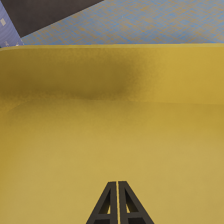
distance from camera to pixel [213, 209]? Measure in centimeters. A rough figure will do.
=> 15 cm.
Say the depth of pixel [37, 197]. Measure in centimeters. A rough figure will do.
=> 17 cm.
Depth reading at pixel [121, 3]? Measure in centimeters. A rough figure will do.
=> 37 cm.
Of the two, pixel [59, 189] and pixel [211, 5], which is closest to the camera?
=> Pixel [59, 189].
